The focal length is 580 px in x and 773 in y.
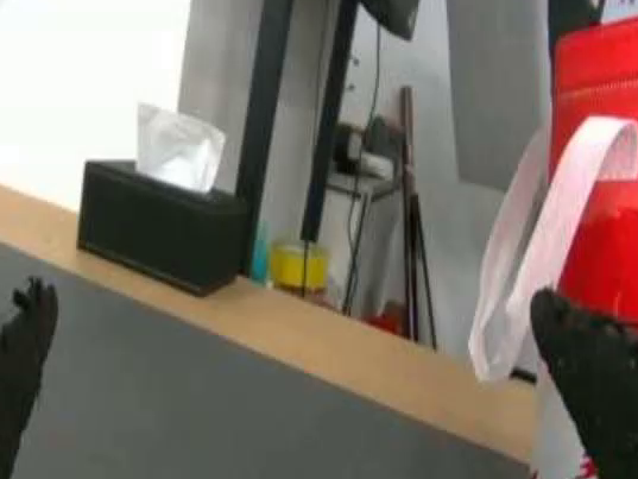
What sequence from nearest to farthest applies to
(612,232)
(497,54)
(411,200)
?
1. (612,232)
2. (497,54)
3. (411,200)

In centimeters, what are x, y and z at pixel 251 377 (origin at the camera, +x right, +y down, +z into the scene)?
(-6.9, 10.3, 57.2)

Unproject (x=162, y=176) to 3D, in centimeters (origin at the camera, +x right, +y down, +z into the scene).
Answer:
(-22.2, -6.5, 80.9)

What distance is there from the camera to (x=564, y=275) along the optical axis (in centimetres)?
34.1

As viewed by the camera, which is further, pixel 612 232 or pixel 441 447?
pixel 441 447

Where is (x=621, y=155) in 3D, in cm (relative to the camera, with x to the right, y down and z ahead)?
(14.7, -3.0, 31.4)

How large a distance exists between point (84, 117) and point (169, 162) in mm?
260

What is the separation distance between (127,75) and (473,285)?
2.329 metres

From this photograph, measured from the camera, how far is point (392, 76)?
9.962 feet

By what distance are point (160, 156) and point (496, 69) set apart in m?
1.281

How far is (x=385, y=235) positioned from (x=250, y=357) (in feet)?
7.997

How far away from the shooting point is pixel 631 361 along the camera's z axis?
10.3 centimetres

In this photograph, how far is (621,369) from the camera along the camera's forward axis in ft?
0.343

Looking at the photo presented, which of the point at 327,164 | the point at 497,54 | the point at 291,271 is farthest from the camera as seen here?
the point at 497,54

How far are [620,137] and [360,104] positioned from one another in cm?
276.6

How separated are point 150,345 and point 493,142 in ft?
5.110

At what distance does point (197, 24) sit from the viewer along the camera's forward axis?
93.2 cm

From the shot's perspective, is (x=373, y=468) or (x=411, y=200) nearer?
(x=373, y=468)

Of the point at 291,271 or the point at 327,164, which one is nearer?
the point at 291,271

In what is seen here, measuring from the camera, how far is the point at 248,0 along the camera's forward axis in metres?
1.065

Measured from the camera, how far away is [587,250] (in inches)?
12.98

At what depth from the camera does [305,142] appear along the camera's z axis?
153.0cm

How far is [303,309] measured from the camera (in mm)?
824
